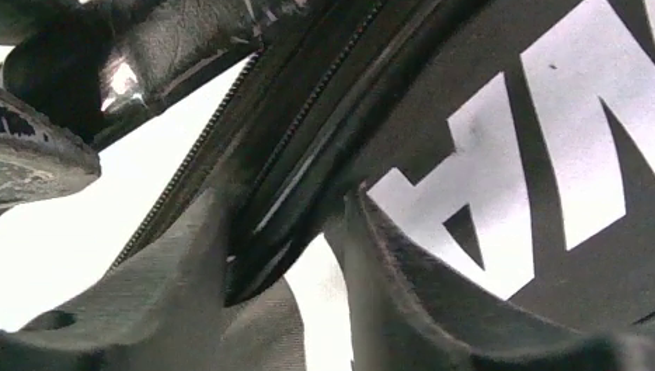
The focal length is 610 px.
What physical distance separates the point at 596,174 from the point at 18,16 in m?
0.131

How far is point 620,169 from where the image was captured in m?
0.149

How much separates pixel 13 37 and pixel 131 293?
0.054 metres

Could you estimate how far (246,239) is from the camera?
0.142 metres

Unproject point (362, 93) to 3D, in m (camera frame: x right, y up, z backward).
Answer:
(0.007, 0.020, -0.129)

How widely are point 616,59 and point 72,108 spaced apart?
0.374 feet

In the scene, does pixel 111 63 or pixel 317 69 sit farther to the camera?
pixel 317 69

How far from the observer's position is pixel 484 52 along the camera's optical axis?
0.425 feet

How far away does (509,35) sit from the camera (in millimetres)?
128

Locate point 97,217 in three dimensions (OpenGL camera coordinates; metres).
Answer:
(-0.063, -0.009, -0.164)

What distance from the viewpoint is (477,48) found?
0.129 meters

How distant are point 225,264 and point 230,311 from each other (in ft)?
0.072

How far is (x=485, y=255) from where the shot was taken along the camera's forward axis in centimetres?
15.6

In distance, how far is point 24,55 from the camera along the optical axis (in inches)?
3.98

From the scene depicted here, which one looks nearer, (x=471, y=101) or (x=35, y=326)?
(x=35, y=326)

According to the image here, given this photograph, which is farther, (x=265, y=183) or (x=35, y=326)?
(x=265, y=183)

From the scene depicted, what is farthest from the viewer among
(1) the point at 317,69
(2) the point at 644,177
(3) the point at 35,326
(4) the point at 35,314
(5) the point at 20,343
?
(4) the point at 35,314

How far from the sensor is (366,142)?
0.135 m

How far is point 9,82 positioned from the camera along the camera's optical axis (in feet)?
0.330

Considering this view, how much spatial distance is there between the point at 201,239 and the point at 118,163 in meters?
0.057

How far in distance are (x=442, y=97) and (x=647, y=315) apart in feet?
0.304

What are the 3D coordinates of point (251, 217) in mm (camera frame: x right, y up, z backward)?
(-18, -7, -140)

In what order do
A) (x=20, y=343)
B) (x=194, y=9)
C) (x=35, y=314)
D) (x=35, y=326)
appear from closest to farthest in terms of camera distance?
(x=20, y=343) < (x=35, y=326) < (x=194, y=9) < (x=35, y=314)
